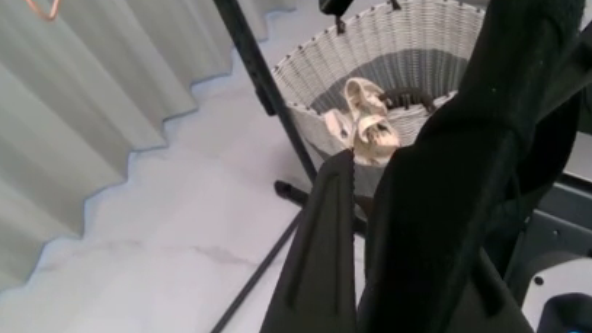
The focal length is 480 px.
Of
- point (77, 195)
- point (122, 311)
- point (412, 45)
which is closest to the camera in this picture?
point (412, 45)

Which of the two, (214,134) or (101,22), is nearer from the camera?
(101,22)

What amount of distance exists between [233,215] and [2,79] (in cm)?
66.0

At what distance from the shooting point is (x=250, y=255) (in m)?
1.280

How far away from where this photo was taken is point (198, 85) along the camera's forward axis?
1.748 meters

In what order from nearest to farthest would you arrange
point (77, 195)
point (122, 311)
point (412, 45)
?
point (412, 45) → point (122, 311) → point (77, 195)

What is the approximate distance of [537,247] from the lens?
0.387 meters

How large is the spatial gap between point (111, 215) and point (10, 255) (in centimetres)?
28.0

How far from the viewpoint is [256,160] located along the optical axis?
148.1 cm

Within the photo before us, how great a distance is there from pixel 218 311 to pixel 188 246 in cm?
23.7

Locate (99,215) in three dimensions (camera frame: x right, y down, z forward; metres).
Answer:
(-0.603, 0.155, 1.511)

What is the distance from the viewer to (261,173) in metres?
1.445

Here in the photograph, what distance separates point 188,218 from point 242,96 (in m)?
0.487

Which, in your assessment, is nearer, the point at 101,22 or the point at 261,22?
the point at 101,22

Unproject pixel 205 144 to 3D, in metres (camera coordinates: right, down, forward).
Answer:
(-0.289, -0.068, 1.577)

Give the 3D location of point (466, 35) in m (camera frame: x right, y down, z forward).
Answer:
(0.367, -0.282, 1.004)

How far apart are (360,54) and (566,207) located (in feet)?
2.533

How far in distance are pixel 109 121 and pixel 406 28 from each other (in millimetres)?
942

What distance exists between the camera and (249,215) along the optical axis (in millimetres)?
1363

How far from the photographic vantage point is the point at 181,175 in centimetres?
152.6

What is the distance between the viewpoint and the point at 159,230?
55.83 inches

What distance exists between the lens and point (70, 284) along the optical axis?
138.5cm

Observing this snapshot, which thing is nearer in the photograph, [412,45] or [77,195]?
[412,45]
